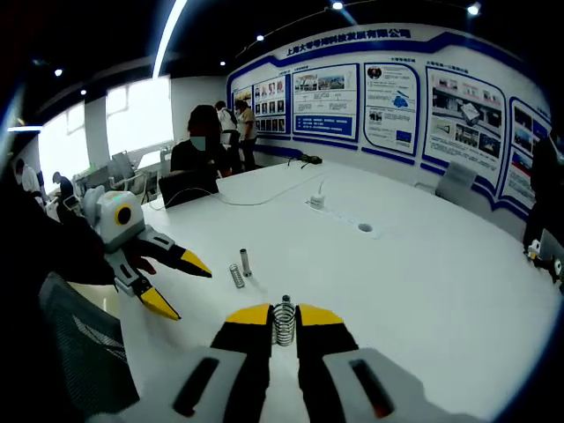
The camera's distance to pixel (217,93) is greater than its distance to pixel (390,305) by 356 centimeters.
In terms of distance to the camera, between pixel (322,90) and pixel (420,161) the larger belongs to pixel (322,90).
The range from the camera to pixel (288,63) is 226 centimeters.
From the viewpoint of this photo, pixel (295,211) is 55 centimeters away.
